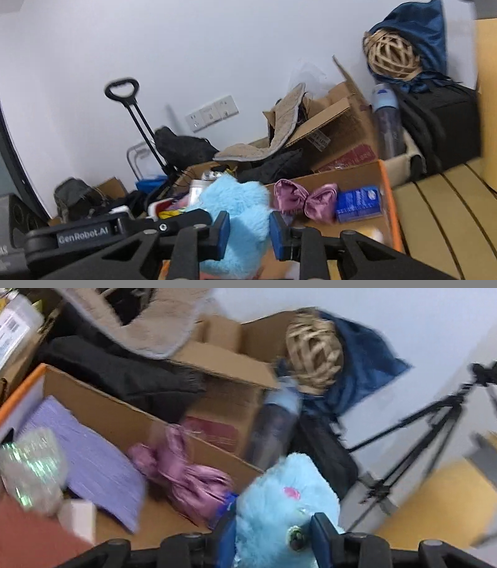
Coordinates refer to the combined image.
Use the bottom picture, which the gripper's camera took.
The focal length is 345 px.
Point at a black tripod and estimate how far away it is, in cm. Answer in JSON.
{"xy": [438, 429], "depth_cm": 99.8}
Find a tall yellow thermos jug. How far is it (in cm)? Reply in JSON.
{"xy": [457, 498], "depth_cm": 44.3}
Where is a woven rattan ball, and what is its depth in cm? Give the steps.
Location: (315, 351)
Endpoints: (298, 312), (327, 388)
Apparent size = sqrt((327 - 298)^2 + (388 - 312)^2) = 81 px
Real size ≈ 20.7 cm
Distance from the camera = focal length * real size / apparent size = 345 * 20.7 / 81 = 88.2 cm
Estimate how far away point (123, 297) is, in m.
0.550
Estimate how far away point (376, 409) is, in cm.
126.4
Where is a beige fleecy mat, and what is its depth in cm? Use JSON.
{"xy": [149, 313], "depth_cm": 47.6}
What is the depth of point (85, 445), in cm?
27.8
